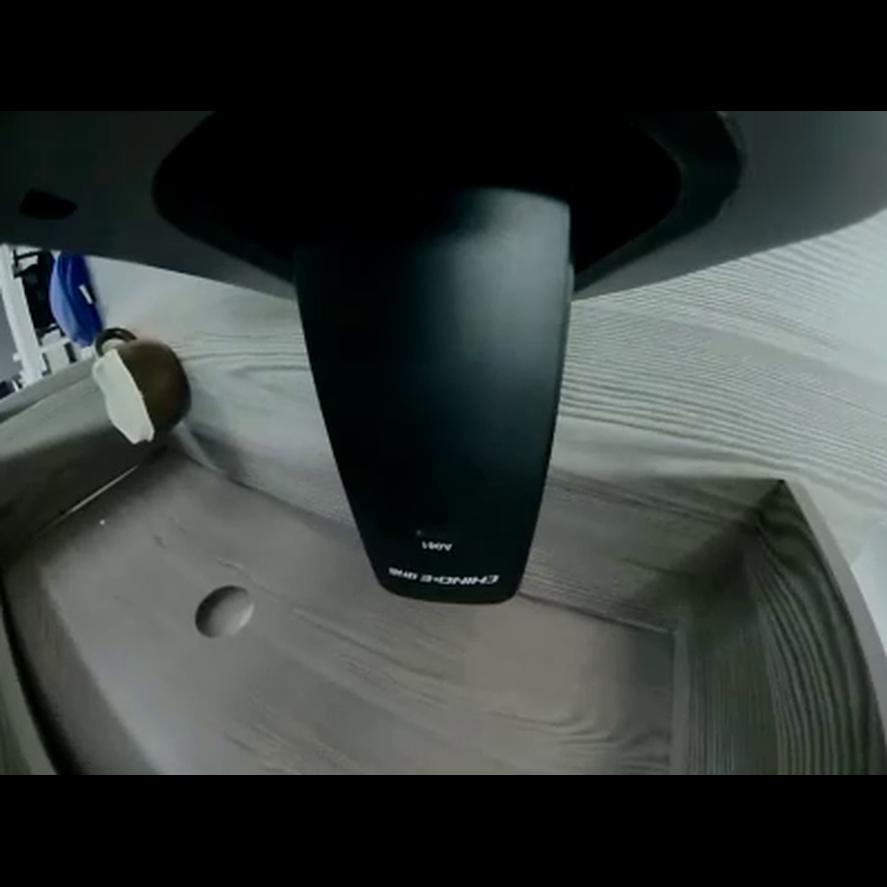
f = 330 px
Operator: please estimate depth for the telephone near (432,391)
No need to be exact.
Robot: 96 mm
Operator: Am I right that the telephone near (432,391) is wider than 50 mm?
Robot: yep
